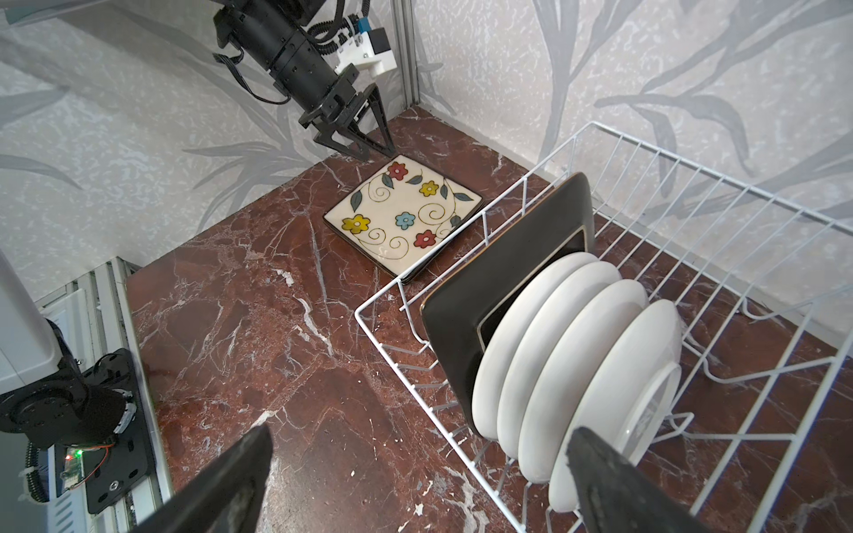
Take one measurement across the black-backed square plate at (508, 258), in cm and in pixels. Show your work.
True size ≈ 19.3 cm
Edge pixels: (446, 375), (569, 177)
Size in pixels = √((569 - 446)² + (375 - 177)²) = 233 px
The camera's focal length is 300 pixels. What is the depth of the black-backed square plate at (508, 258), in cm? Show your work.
Distance = focal length × true size / size in pixels = 300 × 19.3 / 233 = 24.8 cm
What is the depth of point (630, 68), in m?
0.411
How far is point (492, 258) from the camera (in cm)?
23.4
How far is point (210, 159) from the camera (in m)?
0.596
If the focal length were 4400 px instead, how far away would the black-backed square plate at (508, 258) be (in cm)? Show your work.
Distance = focal length × true size / size in pixels = 4400 × 19.3 / 233 = 364.5 cm
